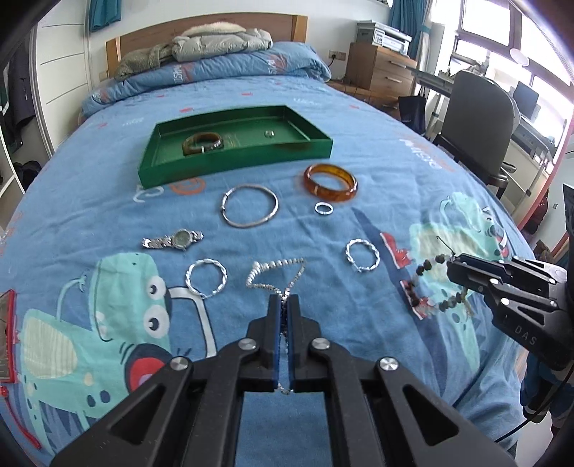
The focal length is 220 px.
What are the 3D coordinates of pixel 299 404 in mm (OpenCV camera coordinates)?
(12, 124, 135)

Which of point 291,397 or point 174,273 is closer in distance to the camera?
point 291,397

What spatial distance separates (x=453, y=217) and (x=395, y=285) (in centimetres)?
20.3

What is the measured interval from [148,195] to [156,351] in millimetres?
204

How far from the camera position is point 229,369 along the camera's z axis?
60 millimetres

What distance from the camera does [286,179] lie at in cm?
29.1

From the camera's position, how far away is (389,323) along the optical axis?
0.18 metres

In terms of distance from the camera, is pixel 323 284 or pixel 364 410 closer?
pixel 364 410

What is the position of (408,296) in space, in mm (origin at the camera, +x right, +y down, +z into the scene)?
(128, 56, 196)

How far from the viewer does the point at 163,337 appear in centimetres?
15.9

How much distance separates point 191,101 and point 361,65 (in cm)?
156.7

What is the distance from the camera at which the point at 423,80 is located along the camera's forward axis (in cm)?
101.9

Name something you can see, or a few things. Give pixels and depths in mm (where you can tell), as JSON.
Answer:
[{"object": "silver bangle", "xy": [249, 205]}, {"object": "jacket", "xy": [222, 39]}, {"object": "silver chain necklace", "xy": [274, 274]}, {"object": "green tray", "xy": [229, 158], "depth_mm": 283}, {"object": "brown bangle", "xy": [202, 143]}, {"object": "watch", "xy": [172, 239], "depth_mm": 217}]

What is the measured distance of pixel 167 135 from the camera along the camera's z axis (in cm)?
38.3

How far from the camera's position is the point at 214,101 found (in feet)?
1.88

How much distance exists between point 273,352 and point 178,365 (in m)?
0.03

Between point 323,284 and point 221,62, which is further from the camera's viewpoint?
point 221,62

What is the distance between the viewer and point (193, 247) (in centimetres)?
21.7
